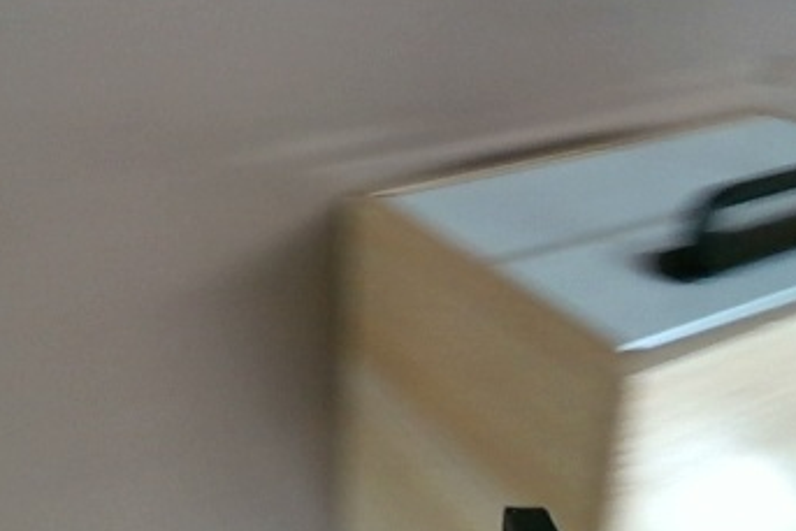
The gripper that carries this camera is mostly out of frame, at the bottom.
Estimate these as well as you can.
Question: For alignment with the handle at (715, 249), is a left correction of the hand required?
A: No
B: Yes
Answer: A

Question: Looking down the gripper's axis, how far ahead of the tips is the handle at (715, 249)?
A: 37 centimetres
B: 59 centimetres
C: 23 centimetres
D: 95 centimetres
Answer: C

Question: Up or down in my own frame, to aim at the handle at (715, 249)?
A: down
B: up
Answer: B

